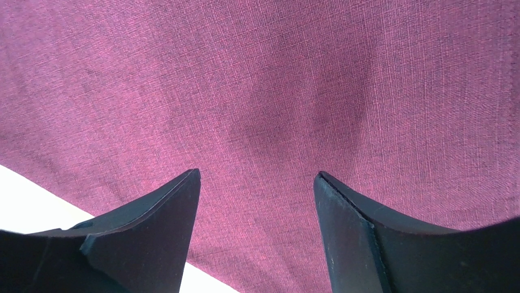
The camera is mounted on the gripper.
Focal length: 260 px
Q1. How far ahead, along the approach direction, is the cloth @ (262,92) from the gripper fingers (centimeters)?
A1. 4.6

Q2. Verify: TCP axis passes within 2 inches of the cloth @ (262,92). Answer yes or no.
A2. Yes.

